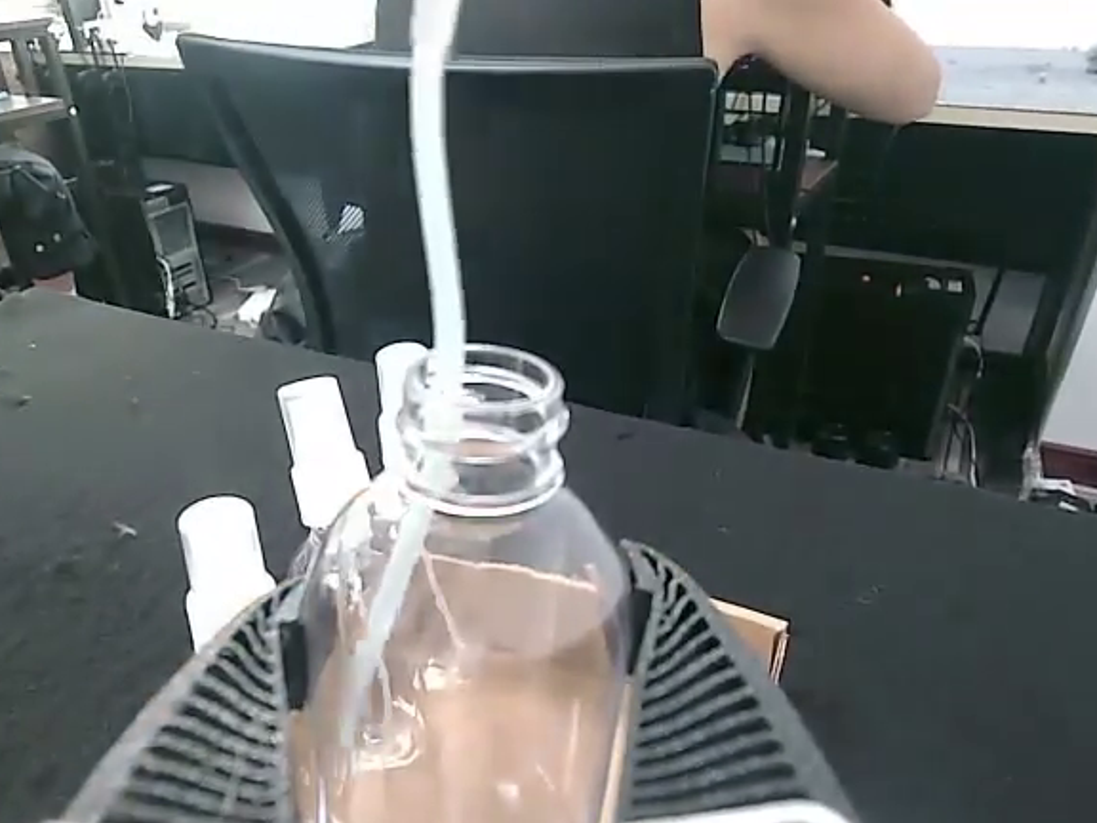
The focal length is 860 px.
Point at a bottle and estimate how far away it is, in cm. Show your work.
Position in the image: (463, 776)
Endpoints: (315, 622), (623, 622)
Size in pixels = 623 - 315 = 308 px
Physical size ≈ 4.1 cm
Depth = focal length × physical size / size in pixels = 860 × 4.1 / 308 = 11.4 cm
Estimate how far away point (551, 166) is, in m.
0.678
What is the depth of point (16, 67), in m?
2.028
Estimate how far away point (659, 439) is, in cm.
48.0
